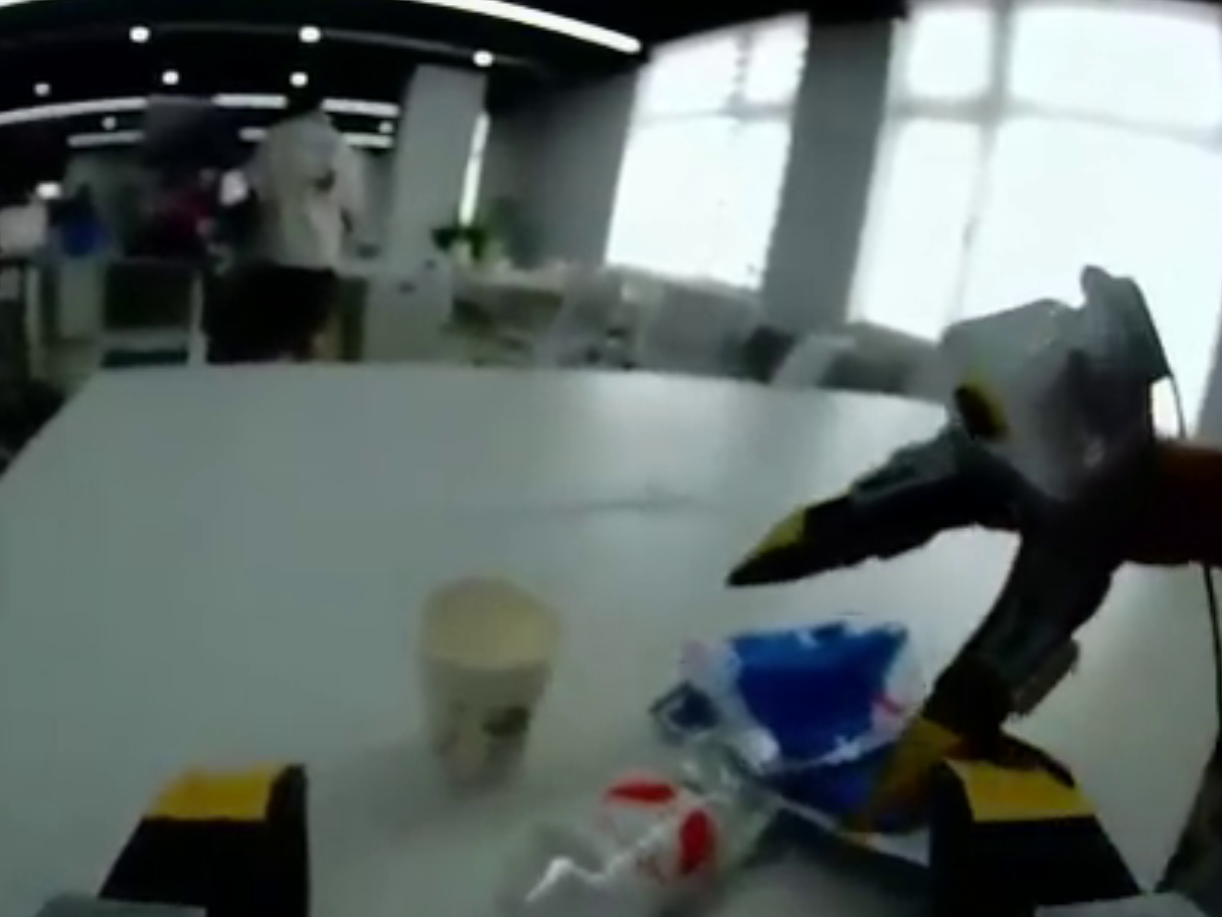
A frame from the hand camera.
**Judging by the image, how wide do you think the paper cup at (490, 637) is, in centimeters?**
About 5.3 cm across.

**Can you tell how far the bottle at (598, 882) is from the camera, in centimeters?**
Looks like 19.3 cm.

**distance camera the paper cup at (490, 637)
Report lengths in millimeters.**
Its depth is about 292 mm.

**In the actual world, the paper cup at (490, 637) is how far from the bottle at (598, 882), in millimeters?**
I'd say 131 mm.

